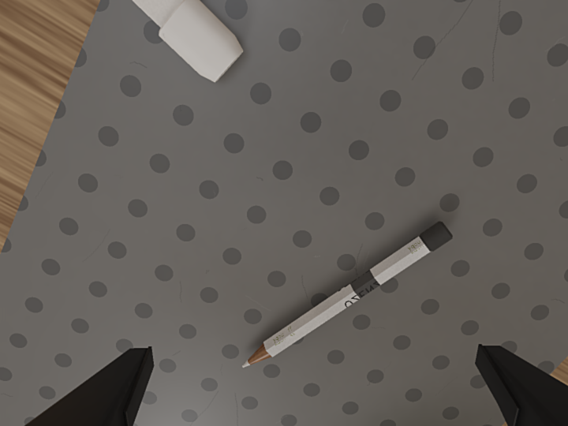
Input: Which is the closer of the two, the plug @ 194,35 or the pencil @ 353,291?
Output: The plug.
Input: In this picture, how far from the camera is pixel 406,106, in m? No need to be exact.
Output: 0.19 m.
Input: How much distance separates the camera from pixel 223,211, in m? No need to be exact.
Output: 0.21 m.
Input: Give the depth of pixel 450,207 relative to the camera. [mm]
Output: 209 mm.
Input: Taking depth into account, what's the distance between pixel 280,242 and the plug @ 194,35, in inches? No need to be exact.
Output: 4 in.
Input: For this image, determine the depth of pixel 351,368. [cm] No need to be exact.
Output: 24 cm.
